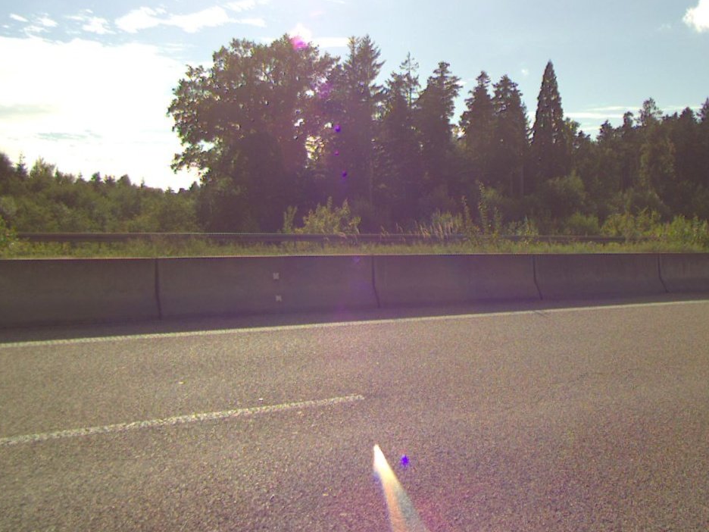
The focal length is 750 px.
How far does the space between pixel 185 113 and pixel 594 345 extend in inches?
2807

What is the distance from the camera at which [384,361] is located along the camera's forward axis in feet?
24.4

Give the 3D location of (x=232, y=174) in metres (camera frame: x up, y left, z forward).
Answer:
(9.40, 13.01, 78.89)

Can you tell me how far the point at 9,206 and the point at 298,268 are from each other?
1173cm

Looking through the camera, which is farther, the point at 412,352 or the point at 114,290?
the point at 114,290

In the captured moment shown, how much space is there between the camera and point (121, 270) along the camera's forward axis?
10090mm

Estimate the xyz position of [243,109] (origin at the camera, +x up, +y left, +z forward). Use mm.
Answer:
(14655, 10839, 71676)

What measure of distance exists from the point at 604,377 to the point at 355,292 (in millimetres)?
5420

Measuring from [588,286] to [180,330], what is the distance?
8544 millimetres

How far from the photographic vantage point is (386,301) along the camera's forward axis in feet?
39.4

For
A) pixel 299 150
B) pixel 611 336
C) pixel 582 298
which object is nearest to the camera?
pixel 611 336

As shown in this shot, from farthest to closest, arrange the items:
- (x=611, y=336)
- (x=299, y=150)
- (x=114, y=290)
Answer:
(x=299, y=150), (x=114, y=290), (x=611, y=336)

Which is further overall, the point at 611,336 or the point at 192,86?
the point at 192,86

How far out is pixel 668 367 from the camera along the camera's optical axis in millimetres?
7543

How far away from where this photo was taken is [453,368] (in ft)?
23.5

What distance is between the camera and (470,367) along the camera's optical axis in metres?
7.26

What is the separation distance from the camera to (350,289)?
38.5 ft

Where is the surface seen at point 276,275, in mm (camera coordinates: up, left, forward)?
(-133, 1182, 11215)

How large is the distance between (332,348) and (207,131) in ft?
210

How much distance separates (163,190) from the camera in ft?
233

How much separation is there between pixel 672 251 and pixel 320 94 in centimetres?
6406

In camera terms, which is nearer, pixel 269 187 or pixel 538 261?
pixel 538 261

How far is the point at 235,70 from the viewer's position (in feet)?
237
